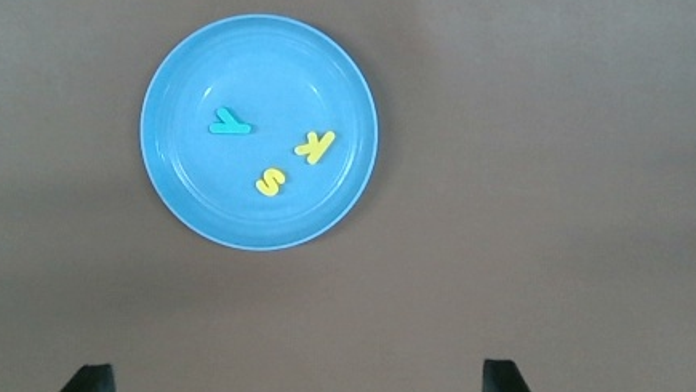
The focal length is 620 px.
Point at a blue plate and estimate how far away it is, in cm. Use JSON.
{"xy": [260, 124], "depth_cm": 53.5}
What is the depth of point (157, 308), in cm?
55.7
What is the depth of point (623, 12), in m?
0.533
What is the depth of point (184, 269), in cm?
55.3
